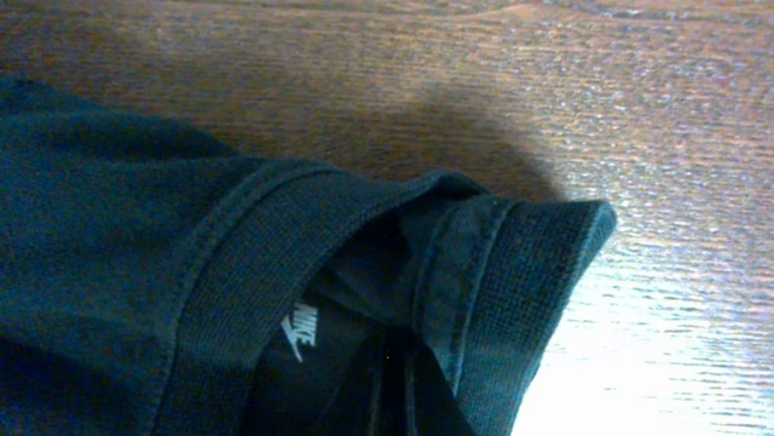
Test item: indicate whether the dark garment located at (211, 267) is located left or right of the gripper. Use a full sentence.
In this image, the dark garment sits on the gripper's left.

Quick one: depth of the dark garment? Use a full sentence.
From where the picture was taken, the dark garment is about 0.080 meters away.

